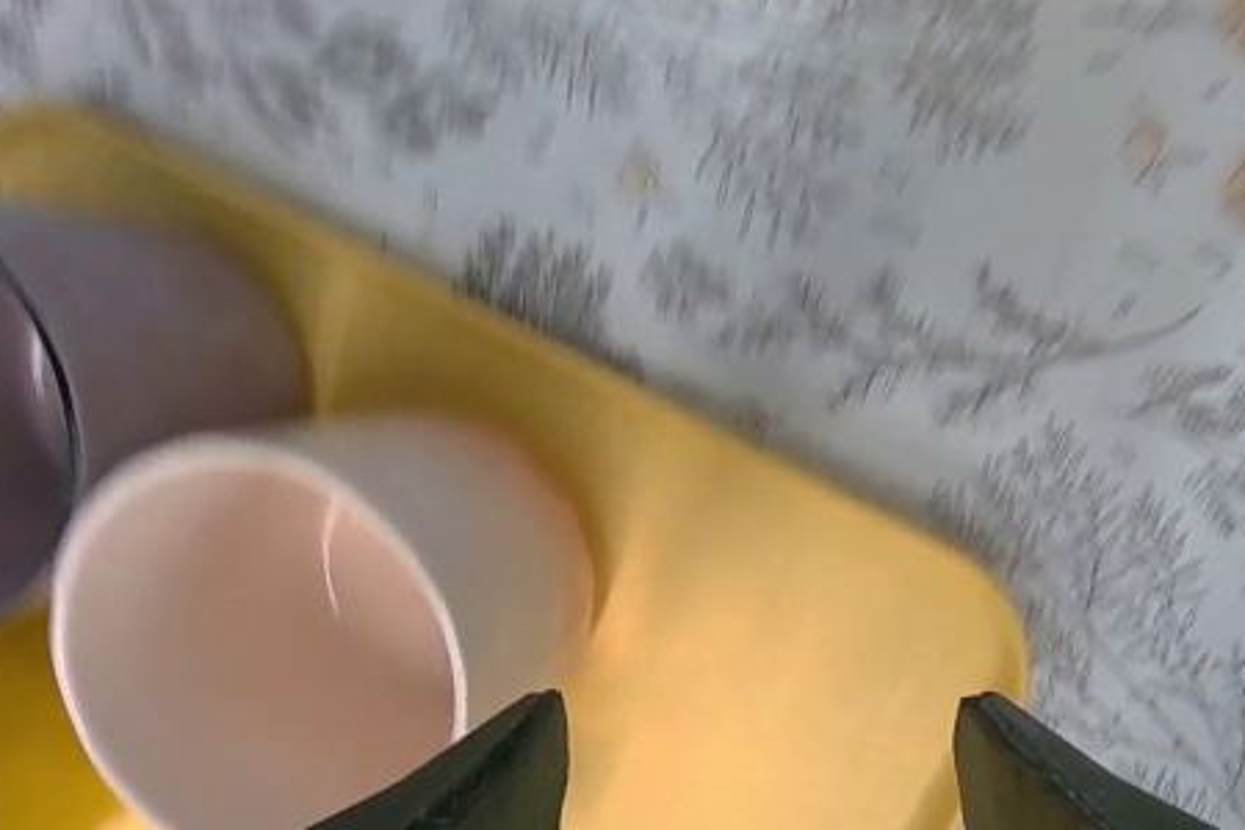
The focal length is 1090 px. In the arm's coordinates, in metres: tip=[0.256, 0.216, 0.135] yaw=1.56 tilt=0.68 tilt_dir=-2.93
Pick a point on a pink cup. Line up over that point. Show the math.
Pink cup: at (258, 634)
Going straight down, the gripper lands at: (855, 549)
Error right in the picture ~ -0.139 m
Error up in the picture ~ -0.017 m
Picture right, in the arm's axes = (cos(yaw), sin(yaw)) = (cos(1.56), sin(1.56)) = (0.011, 1.000)
Picture up, in the arm's axes = (-sin(yaw), cos(yaw)) = (-1.000, 0.011)
Move = error right * picture right + error up * picture up = -0.139 * (0.011, 1.000) + (-0.017) * (-1.000, 0.011) = (0.015, -0.139) m
Target = tip + move = (0.256, 0.216) + (0.015, -0.139) = (0.271, 0.077) m
Length of the move = sqrt(0.015**2 + (-0.139)**2) = 0.140 m
Already lined up (within 0.02 m)? 0.140 >= 0.02, so no
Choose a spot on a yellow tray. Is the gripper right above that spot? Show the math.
Yellow tray: at (784, 787)
Going straight down, the gripper lands at: (855, 549)
Error right in the picture ~ -0.019 m
Error up in the picture ~ -0.065 m
Picture right, in the arm's axes = (cos(yaw), sin(yaw)) = (cos(1.56), sin(1.56)) = (0.011, 1.000)
Picture up, in the arm's axes = (-sin(yaw), cos(yaw)) = (-1.000, 0.011)
Move = error right * picture right + error up * picture up = -0.019 * (0.011, 1.000) + (-0.065) * (-1.000, 0.011) = (0.065, -0.020) m
Target = tip + move = (0.256, 0.216) + (0.065, -0.020) = (0.321, 0.196) m
Length of the move = sqrt(0.065**2 + (-0.020)**2) = 0.068 m
Lined up (within 0.02 m)? 0.068 >= 0.02, so no
